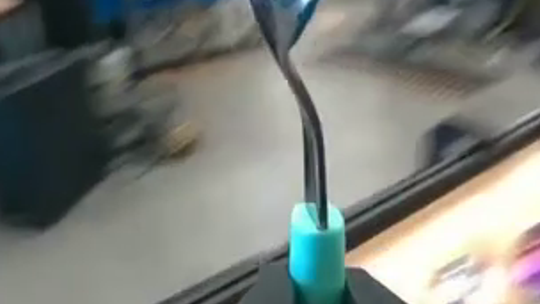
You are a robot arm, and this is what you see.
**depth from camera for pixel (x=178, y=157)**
approx. 9.7ft

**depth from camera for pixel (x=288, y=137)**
approx. 10.1ft

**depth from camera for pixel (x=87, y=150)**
approx. 8.6ft

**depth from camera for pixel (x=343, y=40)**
approx. 16.2ft

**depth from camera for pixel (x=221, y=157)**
approx. 9.5ft

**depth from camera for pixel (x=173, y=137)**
approx. 10.4ft

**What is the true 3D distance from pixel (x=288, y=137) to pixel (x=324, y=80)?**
approx. 3.3ft

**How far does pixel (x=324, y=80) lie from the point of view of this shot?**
approx. 13.1ft

